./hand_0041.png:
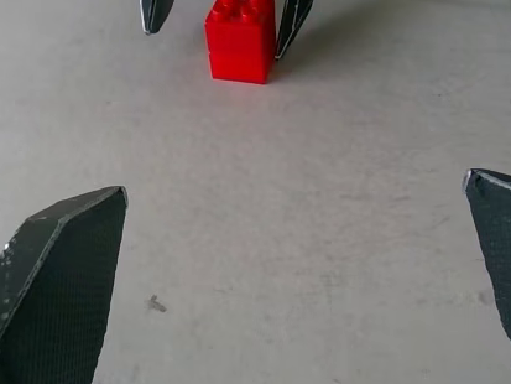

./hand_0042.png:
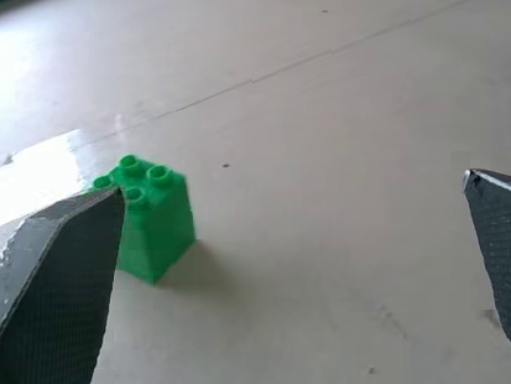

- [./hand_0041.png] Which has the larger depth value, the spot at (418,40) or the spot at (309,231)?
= spot at (418,40)
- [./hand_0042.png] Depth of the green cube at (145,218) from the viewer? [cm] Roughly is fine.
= 18
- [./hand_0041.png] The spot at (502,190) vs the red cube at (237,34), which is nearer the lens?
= spot at (502,190)
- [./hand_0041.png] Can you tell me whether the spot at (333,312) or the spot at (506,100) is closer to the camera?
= spot at (333,312)
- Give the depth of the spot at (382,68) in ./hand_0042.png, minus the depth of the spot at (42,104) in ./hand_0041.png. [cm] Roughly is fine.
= 7
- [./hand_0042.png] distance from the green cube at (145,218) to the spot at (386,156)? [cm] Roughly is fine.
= 14
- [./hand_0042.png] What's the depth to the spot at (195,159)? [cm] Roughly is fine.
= 26
